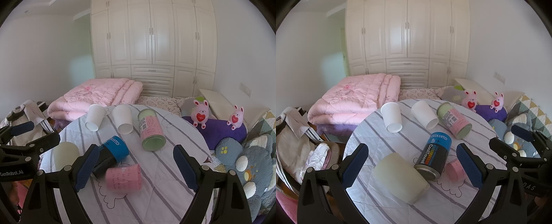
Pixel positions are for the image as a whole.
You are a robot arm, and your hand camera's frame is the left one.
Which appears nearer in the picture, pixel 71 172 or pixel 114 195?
pixel 71 172

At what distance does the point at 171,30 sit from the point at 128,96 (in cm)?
136.7

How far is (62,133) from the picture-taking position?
1.154 feet

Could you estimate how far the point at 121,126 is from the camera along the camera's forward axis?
0.33 m

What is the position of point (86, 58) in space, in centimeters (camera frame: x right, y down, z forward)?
(-149.2, -160.4, 268.6)

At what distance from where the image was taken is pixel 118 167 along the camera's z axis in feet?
0.65

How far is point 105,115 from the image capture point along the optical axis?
459mm

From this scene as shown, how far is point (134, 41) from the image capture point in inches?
64.46

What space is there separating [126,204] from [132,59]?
79.11 inches

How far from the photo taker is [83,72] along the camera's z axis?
8.897 ft

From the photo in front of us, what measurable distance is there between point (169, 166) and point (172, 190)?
0.07 meters

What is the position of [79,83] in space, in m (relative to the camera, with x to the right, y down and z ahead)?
(-1.610, -0.815, 2.602)

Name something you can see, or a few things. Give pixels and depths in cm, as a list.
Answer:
- pink cup (123,178): 17.4 cm

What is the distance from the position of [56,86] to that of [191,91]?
2.87 meters

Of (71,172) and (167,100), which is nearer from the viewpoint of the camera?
(71,172)

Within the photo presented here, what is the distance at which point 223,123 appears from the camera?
1.869 ft

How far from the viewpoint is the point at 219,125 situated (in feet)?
1.86

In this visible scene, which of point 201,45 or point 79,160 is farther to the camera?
point 201,45
